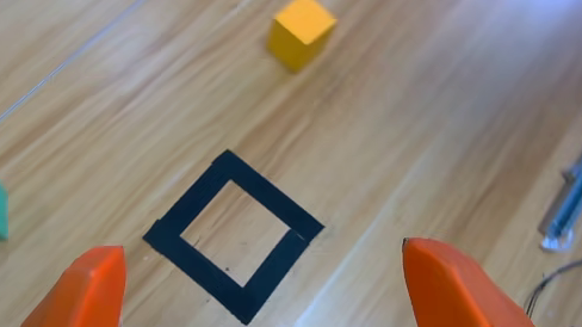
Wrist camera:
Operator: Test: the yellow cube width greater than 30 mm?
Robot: Yes.
